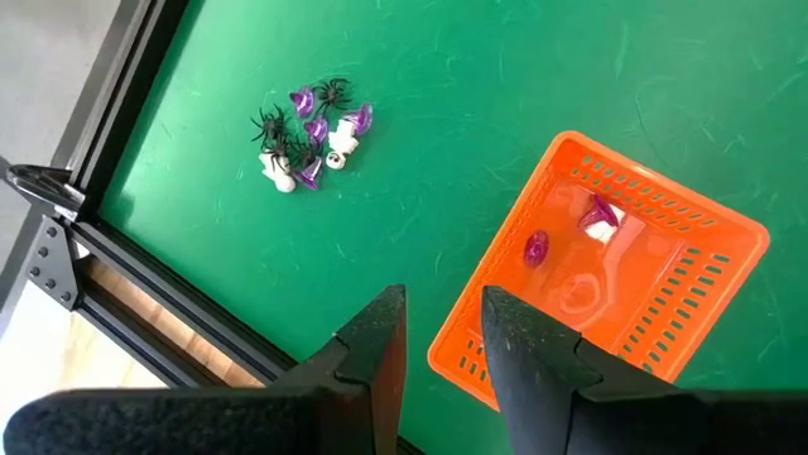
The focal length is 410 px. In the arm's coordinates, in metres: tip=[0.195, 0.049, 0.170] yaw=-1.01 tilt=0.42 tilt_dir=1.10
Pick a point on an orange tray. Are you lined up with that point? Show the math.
Orange tray: at (638, 288)
Spot straight below the gripper: (476, 267)
Error right in the image ≈ 0.098 m
Error up in the image ≈ -0.017 m
Image right, in the arm's axes = (cos(yaw), sin(yaw)) = (cos(-1.01), sin(-1.01)) = (0.532, -0.847)
Image up, in the arm's axes = (-sin(yaw), cos(yaw)) = (0.847, 0.532)
Move = error right × image right + error up × image up = 0.098 × (0.532, -0.847) + (-0.017) × (0.847, 0.532) = (0.038, -0.092) m
Goal = tip + move = (0.195, 0.049) + (0.038, -0.092) = (0.233, -0.043) m
Distance to move = √(0.038² + (-0.092)²) = 0.100 m
Lined up (within 0.02 m)? 0.100 ≥ 0.02, so no
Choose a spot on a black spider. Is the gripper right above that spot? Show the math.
Black spider: at (330, 92)
Spot straight below the gripper: (476, 267)
Error right in the image ≈ -0.110 m
Error up in the image ≈ 0.125 m
Image right, in the arm's axes = (cos(yaw), sin(yaw)) = (cos(-1.01), sin(-1.01)) = (0.532, -0.847)
Image up, in the arm's axes = (-sin(yaw), cos(yaw)) = (0.847, 0.532)
Move = error right × image right + error up × image up = -0.110 × (0.532, -0.847) + 0.125 × (0.847, 0.532) = (0.047, 0.160) m
Goal = tip + move = (0.195, 0.049) + (0.047, 0.160) = (0.242, 0.209) m
Distance to move = √(0.047² + 0.160²) = 0.167 m
Lined up (within 0.02 m)? 0.167 ≥ 0.02, so no
